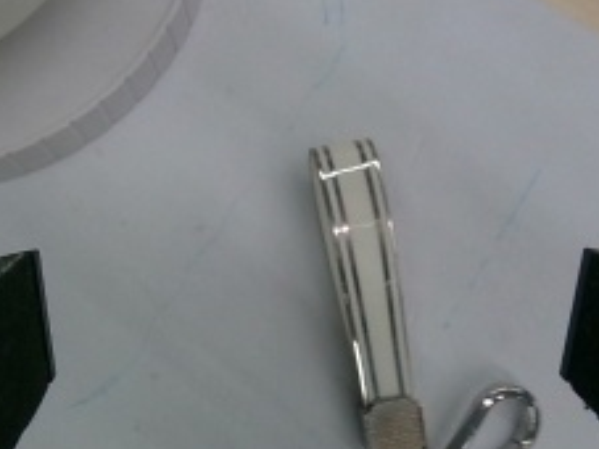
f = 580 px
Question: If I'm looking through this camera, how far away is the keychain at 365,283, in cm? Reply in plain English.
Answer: Relative to the camera, the keychain at 365,283 sits at a depth of 15.6cm.

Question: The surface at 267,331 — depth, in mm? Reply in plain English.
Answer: Measured from the camera, the surface at 267,331 is 166mm away.

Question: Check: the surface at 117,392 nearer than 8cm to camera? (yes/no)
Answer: no

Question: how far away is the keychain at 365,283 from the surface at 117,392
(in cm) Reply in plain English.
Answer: The distance of the surface at 117,392 from the keychain at 365,283 is about 7.7cm.

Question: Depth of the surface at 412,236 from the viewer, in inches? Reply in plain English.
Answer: The distance between the lens and the surface at 412,236 is 6.9in.

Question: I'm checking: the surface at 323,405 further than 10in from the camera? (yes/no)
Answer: no

